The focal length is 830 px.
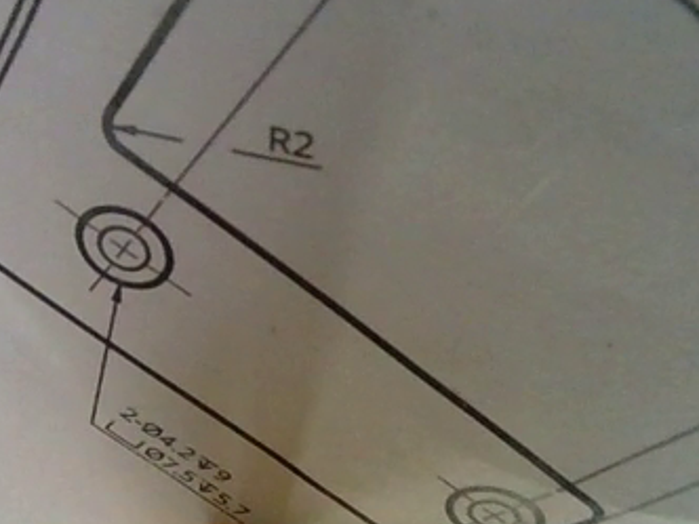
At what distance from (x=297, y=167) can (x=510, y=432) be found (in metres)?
0.03

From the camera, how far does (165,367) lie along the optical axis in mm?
74

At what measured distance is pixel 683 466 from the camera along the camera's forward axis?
0.07 metres

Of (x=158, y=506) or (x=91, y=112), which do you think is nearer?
(x=91, y=112)

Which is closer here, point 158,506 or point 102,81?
point 102,81

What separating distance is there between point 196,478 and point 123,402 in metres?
0.01

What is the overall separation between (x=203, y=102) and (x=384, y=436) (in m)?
0.03

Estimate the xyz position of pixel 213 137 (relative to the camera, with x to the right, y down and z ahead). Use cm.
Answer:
(-1.0, -0.9, 6.0)

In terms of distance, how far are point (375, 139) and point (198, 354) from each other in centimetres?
2.6

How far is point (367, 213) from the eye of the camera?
62 millimetres

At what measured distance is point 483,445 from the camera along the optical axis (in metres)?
0.07

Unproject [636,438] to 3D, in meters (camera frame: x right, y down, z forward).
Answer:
(0.023, 0.014, 0.071)

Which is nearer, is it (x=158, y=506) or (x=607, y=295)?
(x=607, y=295)

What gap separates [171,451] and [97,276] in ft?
0.07

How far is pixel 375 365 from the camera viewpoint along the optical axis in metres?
0.07

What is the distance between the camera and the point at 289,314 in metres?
0.07

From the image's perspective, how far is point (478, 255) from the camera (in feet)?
0.21

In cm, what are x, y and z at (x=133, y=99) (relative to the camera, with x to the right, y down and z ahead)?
(-1.6, -1.2, 5.9)

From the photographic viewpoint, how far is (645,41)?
0.175 ft

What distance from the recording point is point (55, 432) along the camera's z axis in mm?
82
